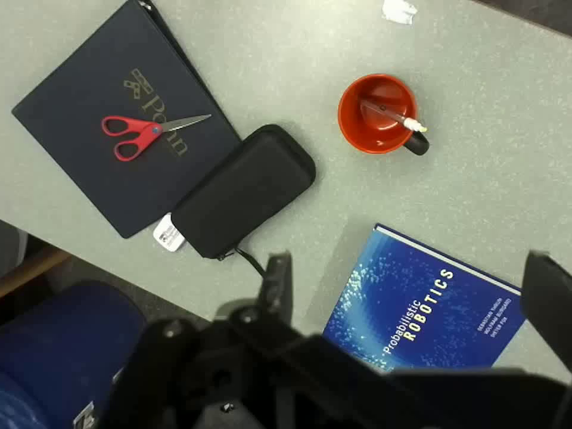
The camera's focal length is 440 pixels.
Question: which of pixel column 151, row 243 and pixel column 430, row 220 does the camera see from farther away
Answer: Pixel column 151, row 243.

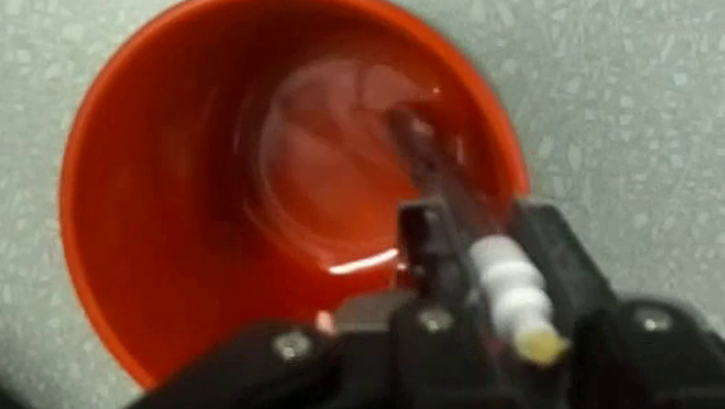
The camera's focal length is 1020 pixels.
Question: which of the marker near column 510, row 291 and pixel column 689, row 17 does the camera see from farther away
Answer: Pixel column 689, row 17.

